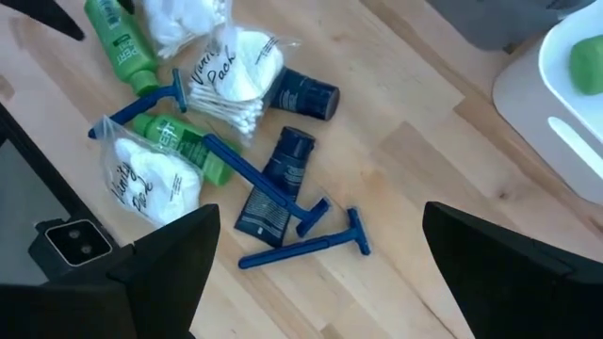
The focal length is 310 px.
To drag the white bin at (x=553, y=114) across to the white packet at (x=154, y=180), does it go up or down in the image?
A. up
B. down
B
Which direction, right or left, gets the small green PERT bottle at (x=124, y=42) over to the white bin at (x=553, y=114)?
A. left
B. right
B
So in this frame, is the gripper off to the left or the right of the white packet?
A. right
B. left
A
Looking at the white bin at (x=553, y=114), would the white packet have to come closer to the camera or go farther from it to end up there?
A. farther
B. closer
B
